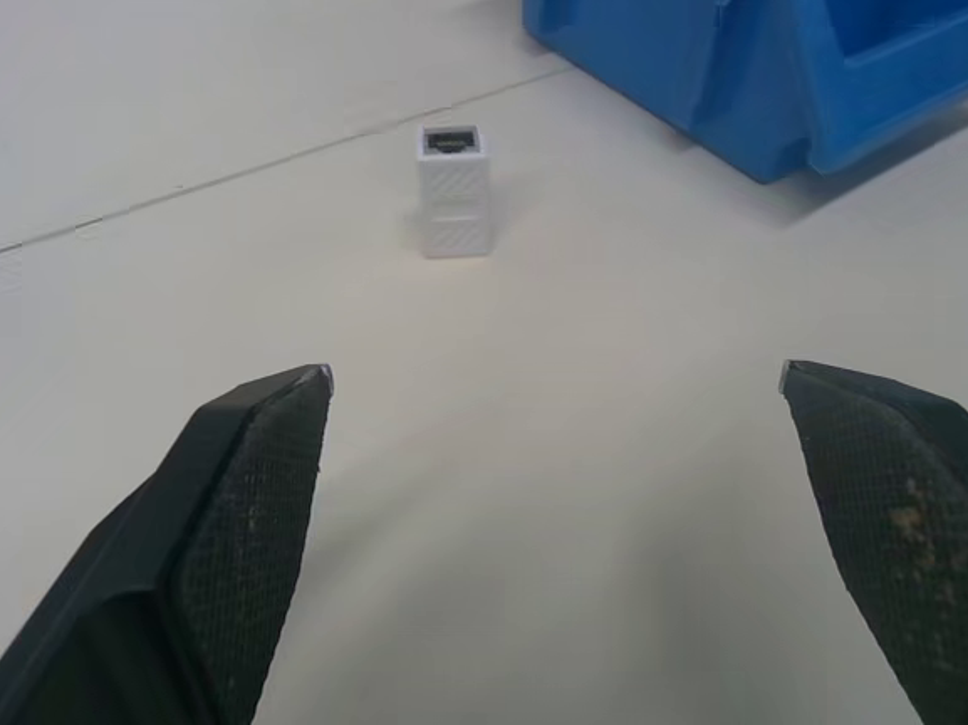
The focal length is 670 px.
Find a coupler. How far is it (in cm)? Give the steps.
Location: (453, 188)
Edge pixels: (451, 127), (457, 258)
Apparent size = sqrt((457 - 451)**2 + (258 - 127)**2) = 131 px
Real size ~ 3.7 cm
Depth = focal length * real size / apparent size = 670 * 3.7 / 131 = 18.9 cm
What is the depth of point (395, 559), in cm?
11.7
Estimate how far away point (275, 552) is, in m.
0.077
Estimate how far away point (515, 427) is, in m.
0.149
